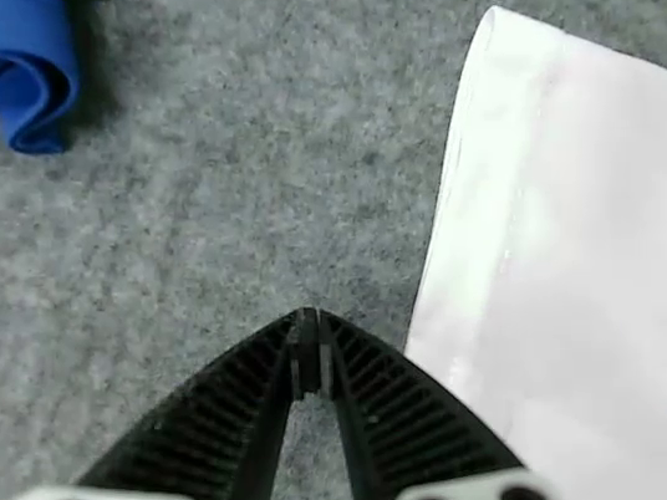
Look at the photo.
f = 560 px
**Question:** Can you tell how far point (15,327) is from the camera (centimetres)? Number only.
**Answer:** 16.4

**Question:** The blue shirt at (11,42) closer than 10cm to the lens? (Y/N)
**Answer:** N.

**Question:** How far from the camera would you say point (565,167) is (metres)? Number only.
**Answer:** 0.165

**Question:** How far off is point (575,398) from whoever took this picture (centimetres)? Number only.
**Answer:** 16.4

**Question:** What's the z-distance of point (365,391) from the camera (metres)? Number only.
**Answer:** 0.103

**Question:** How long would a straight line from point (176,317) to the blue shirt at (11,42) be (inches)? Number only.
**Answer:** 3.3

